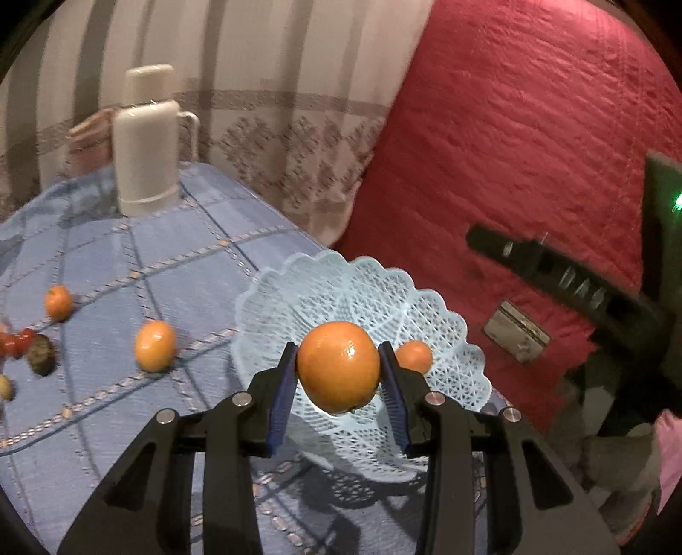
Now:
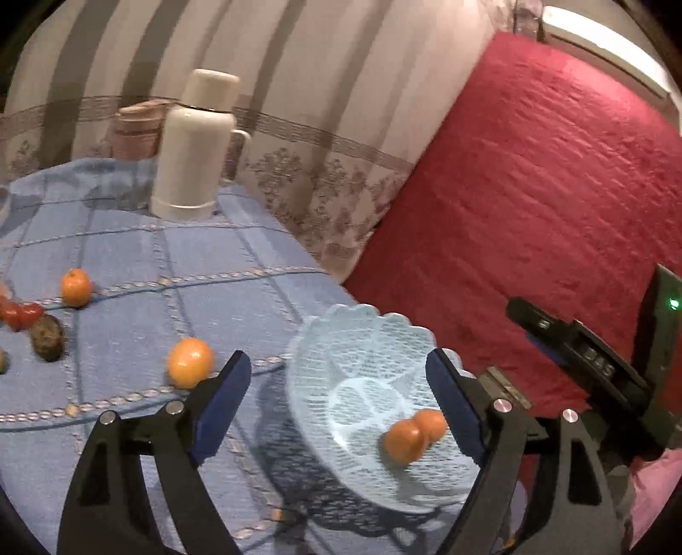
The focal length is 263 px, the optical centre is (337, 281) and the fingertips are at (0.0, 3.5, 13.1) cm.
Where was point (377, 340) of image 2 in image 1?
[350, 289]
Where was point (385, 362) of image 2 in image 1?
[362, 311]
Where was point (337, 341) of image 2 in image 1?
[302, 293]
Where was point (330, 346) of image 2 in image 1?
[294, 299]
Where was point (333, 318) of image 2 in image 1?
[291, 269]
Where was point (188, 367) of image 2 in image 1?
[152, 349]
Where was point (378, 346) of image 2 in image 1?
[352, 295]
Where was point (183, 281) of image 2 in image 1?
[151, 270]
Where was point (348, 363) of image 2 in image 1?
[319, 317]
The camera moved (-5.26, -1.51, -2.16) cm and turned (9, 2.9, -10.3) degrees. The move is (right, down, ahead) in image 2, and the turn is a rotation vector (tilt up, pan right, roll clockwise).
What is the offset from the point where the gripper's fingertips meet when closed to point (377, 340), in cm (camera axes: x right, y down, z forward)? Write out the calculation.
Same point in image 1: (350, 289)
Lens distortion: small
With the camera's turn undone = (350, 289) rotated by (-9, -2.9, 10.3) degrees = (331, 332)
Shift in x = 331 - 377 = -46 px
Pixels from centre = 331 - 337 = -6 px
Depth = (focal length * move right - pixels from centre * move ahead) / shift = (263 * (-5.26) - (-6) * (-2.16)) / (-46) = (-1383.38 - 12.96) / (-46) = -1396.34 / (-46) = 30.4 cm
Right of the camera: about 4.8 cm
Down from the camera: about 7.0 cm
Offset = (right, down, depth) - fingertips = (4.8, 7.0, 30.4) - (0.0, 3.5, 13.1) = (4.8, 3.5, 17.3) cm
Is that point where the fingertips would close? no
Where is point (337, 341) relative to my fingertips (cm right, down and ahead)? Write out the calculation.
Same point in image 1: (302, 293)
Lens distortion: small
With the camera's turn undone = (302, 293) rotated by (-9, -2.9, 10.3) degrees = (282, 327)
Shift in x = 282 - 337 = -55 px
Pixels from centre = 282 - 337 = -55 px
Depth = (focal length * move right - pixels from centre * move ahead) / shift = (263 * (-5.26) - (-55) * (-2.16)) / (-55) = (-1383.38 - 118.8) / (-55) = -1502.18 / (-55) = 27.3 cm
Right of the camera = (x - centre x) * depth / focal length = (337 - 337) * 27.3 / 263 = 0.0 cm
Down from the camera = (y - centre y) * depth / focal length = (341 - 281) * 27.3 / 263 = 6.2 cm
Offset = (right, down, depth) - fingertips = (0.0, 6.2, 27.3) - (0.0, 3.5, 13.1) = (0.0, 2.7, 14.2) cm
Is that point where the fingertips would close? no
